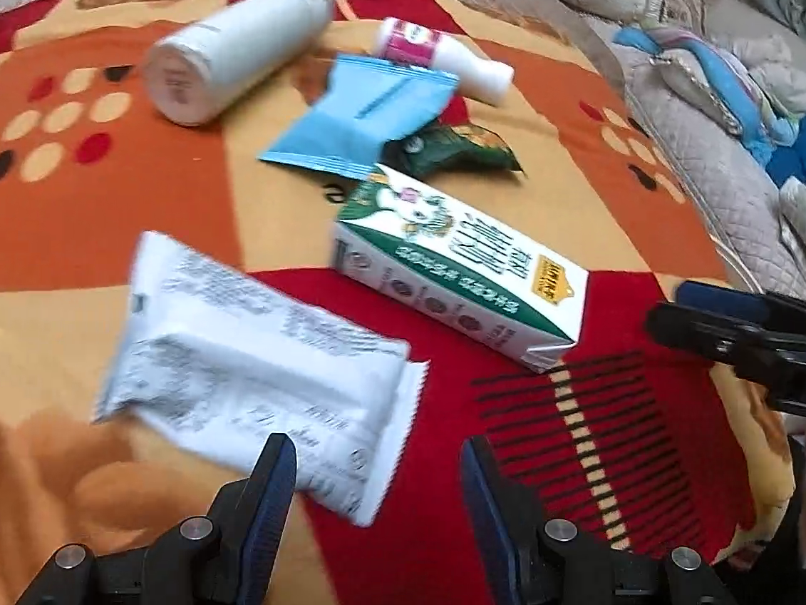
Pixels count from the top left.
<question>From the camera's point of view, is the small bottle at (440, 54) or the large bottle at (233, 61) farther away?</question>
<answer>The small bottle.</answer>
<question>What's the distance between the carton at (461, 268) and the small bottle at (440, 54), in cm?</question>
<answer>Approx. 20.9 centimeters.</answer>
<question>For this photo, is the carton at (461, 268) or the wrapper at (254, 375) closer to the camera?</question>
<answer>The wrapper.</answer>
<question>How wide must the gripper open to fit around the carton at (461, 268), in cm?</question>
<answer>Approx. 5.5 centimeters.</answer>
